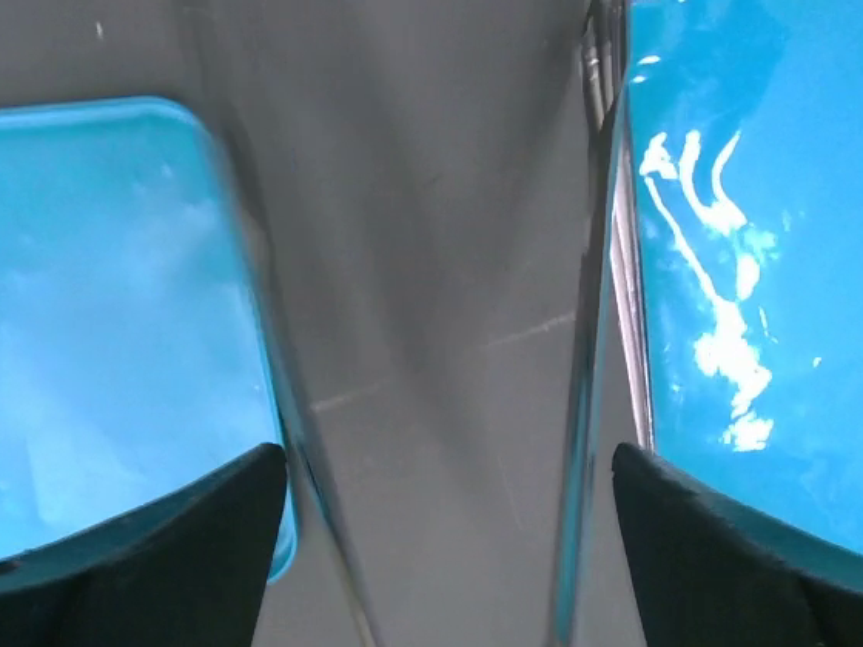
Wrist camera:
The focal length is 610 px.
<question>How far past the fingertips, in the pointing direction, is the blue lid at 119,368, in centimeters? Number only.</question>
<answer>6.7</answer>
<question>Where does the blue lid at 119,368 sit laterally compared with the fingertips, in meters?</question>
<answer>left by 0.126</answer>
